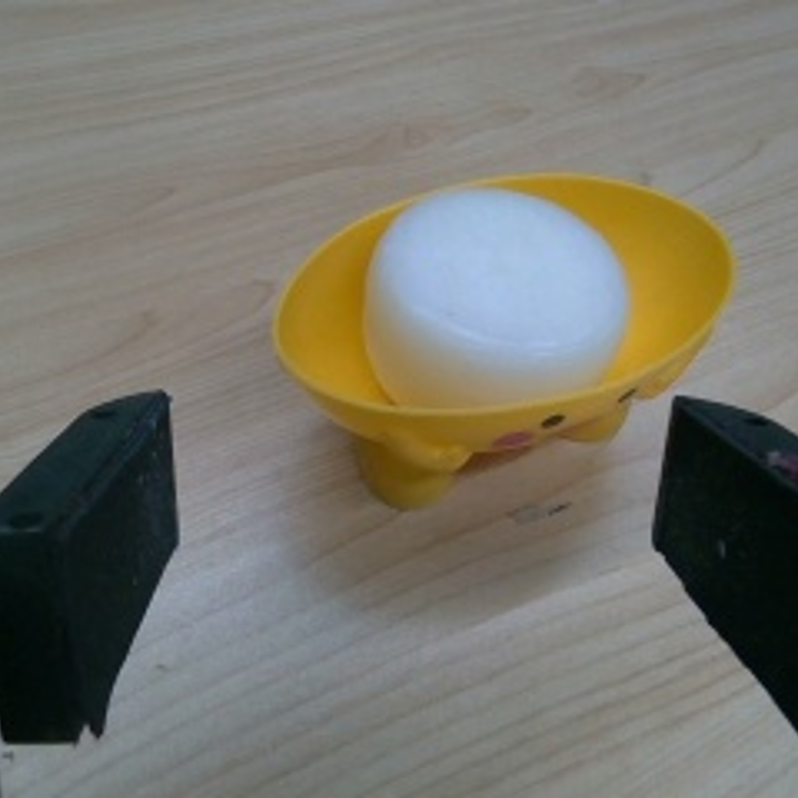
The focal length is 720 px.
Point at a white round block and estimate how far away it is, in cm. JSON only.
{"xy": [493, 300], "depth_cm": 16.8}
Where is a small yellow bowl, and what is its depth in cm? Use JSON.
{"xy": [679, 264], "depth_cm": 20.5}
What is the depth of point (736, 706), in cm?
18.0
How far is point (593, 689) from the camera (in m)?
0.181
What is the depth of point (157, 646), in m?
0.183
